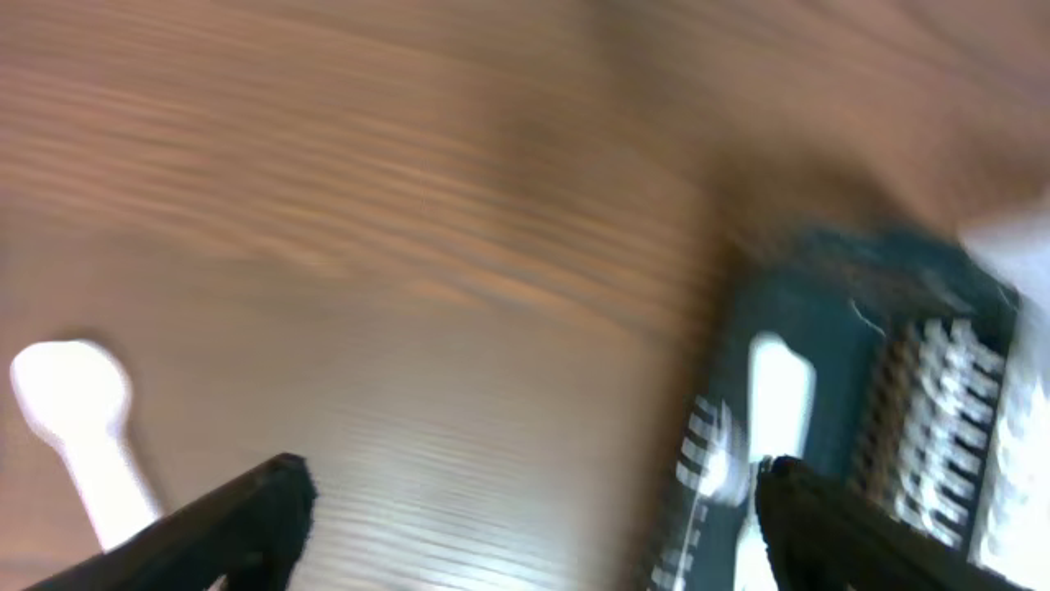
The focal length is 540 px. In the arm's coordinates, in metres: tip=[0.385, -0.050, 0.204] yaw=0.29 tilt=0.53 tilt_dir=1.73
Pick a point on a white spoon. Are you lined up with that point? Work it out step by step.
White spoon: at (71, 383)
Spot straight below the gripper: (499, 381)
Offset right in the image ≈ -0.240 m
Offset up in the image ≈ -0.004 m
Image right, in the arm's axes = (cos(yaw), sin(yaw)) = (cos(0.29), sin(0.29)) = (0.958, 0.286)
Image up, in the arm's axes = (-sin(yaw), cos(yaw)) = (-0.286, 0.958)
Move = offset right × image right + offset up × image up = -0.240 × (0.958, 0.286) + (-0.004) × (-0.286, 0.958) = (-0.229, -0.072) m
Goal = tip + move = (0.385, -0.050) + (-0.229, -0.072) = (0.156, -0.122) m
Length of the move = √((-0.229)² + (-0.072)²) = 0.240 m
Lined up (within 0.02 m)? 0.240 ≥ 0.02, so no
